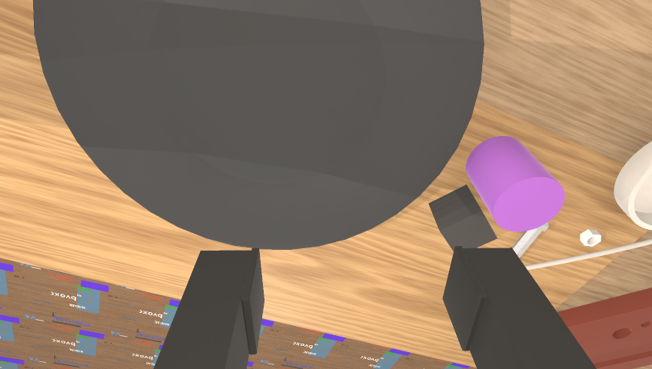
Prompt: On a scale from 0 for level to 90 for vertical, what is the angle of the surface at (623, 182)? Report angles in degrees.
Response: 86 degrees.

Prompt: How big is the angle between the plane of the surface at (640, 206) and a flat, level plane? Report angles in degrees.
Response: 0 degrees.

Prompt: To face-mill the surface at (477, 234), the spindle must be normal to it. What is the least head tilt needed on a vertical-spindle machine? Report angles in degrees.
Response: 0 degrees.

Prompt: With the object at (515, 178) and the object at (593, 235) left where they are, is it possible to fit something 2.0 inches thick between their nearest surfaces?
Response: Yep.

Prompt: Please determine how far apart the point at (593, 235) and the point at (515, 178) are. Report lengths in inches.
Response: 5.7 inches.

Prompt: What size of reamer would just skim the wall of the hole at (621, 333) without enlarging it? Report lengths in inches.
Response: 0.7 inches.

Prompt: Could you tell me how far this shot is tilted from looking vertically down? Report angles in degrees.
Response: 35 degrees.

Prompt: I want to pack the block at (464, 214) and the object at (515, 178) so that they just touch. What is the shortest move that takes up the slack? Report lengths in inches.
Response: 0.2 inches.

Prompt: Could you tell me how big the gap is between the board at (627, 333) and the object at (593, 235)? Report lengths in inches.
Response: 3.6 inches.

